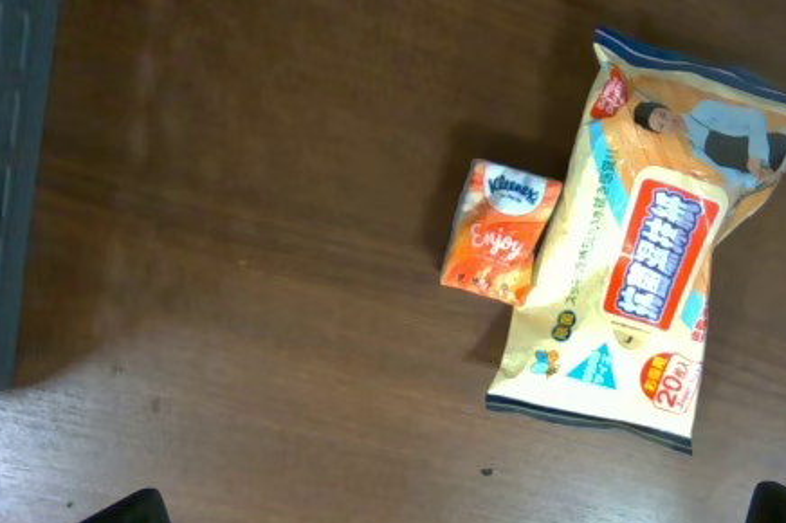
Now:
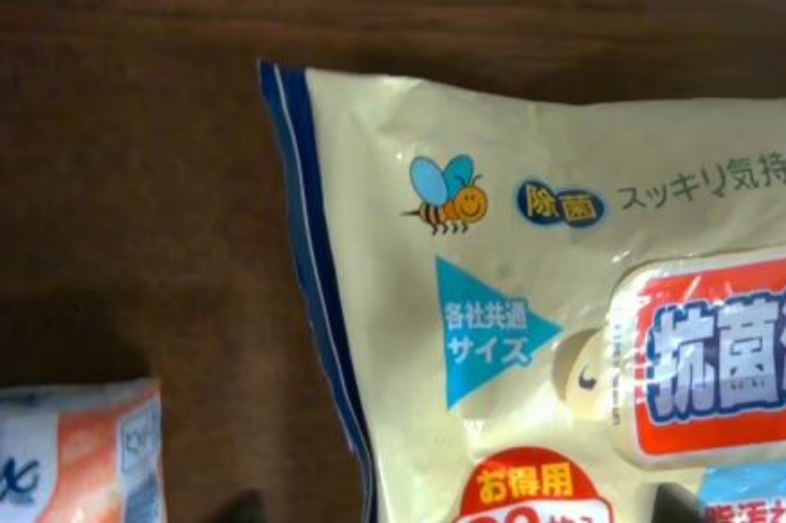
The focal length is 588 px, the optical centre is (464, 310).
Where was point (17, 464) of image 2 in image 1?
[533, 190]
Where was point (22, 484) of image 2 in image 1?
[533, 197]
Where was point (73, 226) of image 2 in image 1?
[546, 116]
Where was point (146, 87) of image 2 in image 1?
[589, 72]
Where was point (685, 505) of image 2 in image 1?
on the gripper
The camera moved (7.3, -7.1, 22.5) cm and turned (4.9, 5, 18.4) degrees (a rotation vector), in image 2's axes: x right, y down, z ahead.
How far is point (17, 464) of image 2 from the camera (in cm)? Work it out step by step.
Match in image 1: (533, 190)
Lens distortion: small
Without the rotation = (533, 190) rotated by (-4.9, -5, -18.4) degrees = (449, 234)
Disparity in x = 449 - 17 = 432 px
Pixels from centre = 449 - 464 = -15 px
Depth = (focal length * move right - pixels from centre * move ahead) / disparity = (588 * 7.3 - (-15) * 22.5) / 432 = (4292.4 - (-337.5)) / 432 = 4629.9 / 432 = 10.7 cm
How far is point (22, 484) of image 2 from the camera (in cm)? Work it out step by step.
Match in image 1: (533, 197)
Lens distortion: small
Without the rotation = (533, 197) rotated by (-4.9, -5, -18.4) degrees = (451, 240)
Disparity in x = 451 - 22 = 429 px
Pixels from centre = 451 - 464 = -13 px
Depth = (focal length * move right - pixels from centre * move ahead) / disparity = (588 * 7.3 - (-13) * 22.5) / 429 = (4292.4 - (-292.5)) / 429 = 4584.9 / 429 = 10.7 cm
